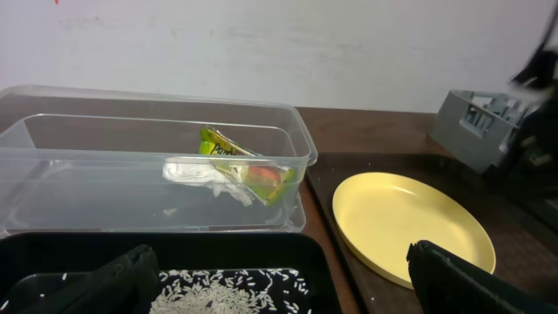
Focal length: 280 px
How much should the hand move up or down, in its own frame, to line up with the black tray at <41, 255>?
Down: 10.4 cm.
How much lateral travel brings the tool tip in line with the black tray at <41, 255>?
Left: 19.9 cm.
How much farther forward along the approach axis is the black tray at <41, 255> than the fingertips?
Approx. 10.2 cm.
